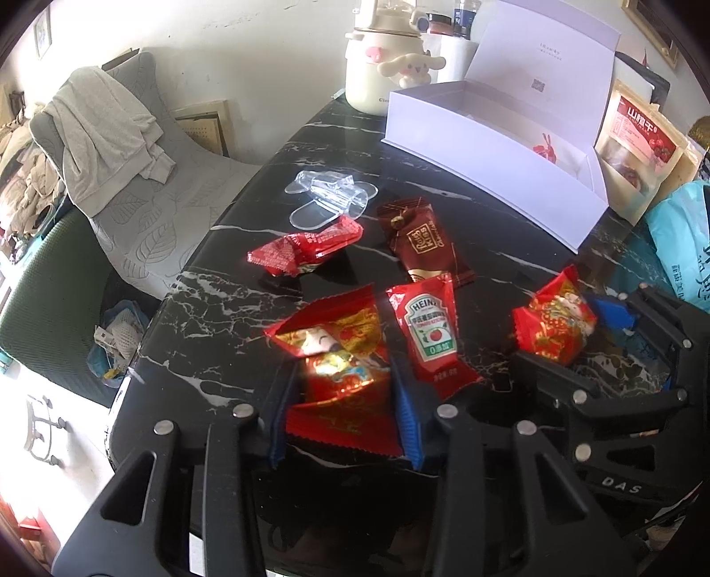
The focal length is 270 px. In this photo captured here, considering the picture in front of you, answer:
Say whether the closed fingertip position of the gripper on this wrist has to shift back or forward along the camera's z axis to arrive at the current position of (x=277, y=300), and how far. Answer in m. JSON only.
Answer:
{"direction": "forward", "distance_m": 0.019}

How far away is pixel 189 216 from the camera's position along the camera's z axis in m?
0.592

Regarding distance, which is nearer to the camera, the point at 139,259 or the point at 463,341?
the point at 463,341

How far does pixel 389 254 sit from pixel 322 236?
45mm

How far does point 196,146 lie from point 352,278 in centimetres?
83.1

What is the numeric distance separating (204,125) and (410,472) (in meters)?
0.988

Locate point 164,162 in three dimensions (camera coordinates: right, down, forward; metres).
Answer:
(-0.515, -0.348, 0.591)

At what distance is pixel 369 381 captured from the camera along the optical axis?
93 mm

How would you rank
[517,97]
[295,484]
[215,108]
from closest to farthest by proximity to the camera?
[295,484] → [517,97] → [215,108]

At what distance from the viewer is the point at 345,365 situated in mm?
96

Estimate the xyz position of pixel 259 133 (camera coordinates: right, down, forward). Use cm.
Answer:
(-27.0, -47.4, 72.9)

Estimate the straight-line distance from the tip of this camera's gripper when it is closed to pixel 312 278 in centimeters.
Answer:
5.2

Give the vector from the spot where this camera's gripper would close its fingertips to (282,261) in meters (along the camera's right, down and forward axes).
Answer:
(-0.034, -0.047, 0.014)

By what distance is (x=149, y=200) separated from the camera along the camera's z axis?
561 millimetres

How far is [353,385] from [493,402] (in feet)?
0.264

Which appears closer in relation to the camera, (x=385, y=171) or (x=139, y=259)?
(x=385, y=171)

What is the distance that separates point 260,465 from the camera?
0.207ft

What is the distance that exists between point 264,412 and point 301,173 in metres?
0.170

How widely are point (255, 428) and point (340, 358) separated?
3.9 centimetres

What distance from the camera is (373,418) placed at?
9.4cm

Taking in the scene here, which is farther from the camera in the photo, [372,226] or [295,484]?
[372,226]

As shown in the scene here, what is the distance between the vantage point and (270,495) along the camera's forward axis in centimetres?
9.2

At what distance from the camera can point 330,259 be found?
166 millimetres

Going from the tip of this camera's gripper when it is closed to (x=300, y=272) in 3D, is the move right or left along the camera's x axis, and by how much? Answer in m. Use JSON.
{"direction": "left", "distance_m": 0.027}

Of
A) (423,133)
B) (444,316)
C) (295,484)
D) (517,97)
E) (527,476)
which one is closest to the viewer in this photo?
(527,476)

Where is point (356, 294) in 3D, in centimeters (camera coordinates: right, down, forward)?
(0.5, 0.4, 12.1)

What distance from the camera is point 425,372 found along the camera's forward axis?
114mm
